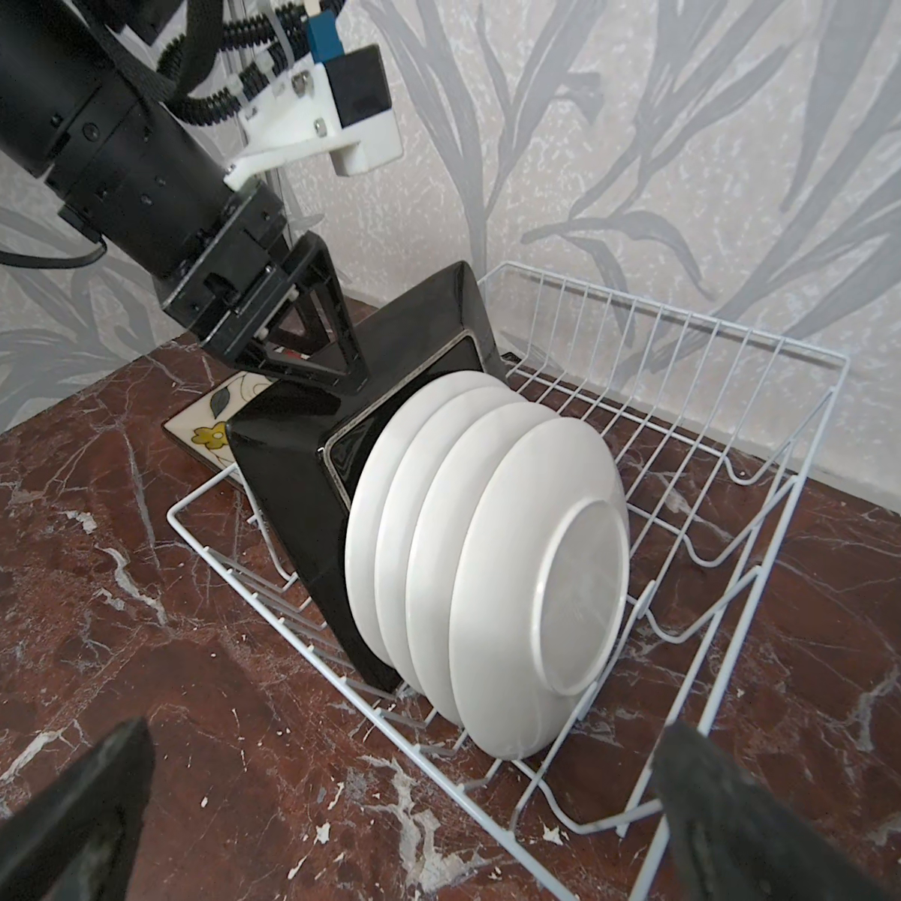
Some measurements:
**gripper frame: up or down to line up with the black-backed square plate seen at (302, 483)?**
To aim directly at the black-backed square plate seen at (302, 483), the end effector must shift, in its own frame, down.

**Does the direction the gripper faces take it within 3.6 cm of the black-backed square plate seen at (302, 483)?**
no

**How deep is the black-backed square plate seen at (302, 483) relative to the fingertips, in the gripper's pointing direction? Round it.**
In the gripper's forward direction, the gap from the tips to the black-backed square plate seen at (302, 483) measures 18 cm.

